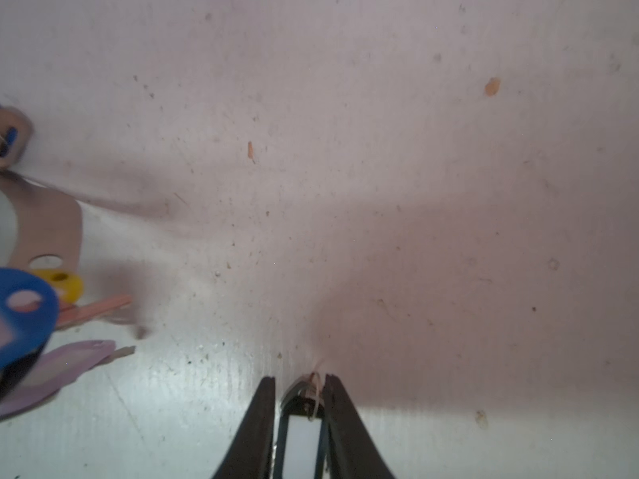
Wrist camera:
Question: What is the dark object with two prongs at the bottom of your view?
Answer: It looks like the fingers of your gripper.

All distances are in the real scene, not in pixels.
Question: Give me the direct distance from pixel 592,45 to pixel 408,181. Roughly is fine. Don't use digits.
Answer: nine centimetres

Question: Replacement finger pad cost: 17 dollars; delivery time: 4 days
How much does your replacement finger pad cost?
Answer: 17 dollars.

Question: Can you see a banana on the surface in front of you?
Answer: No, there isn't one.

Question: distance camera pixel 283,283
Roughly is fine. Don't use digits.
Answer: twelve centimetres

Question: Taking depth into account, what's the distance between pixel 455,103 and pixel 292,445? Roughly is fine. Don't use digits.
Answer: sixteen centimetres

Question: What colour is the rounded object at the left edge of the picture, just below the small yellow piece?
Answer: Blue.

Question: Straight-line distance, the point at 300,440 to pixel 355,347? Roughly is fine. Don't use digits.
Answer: five centimetres

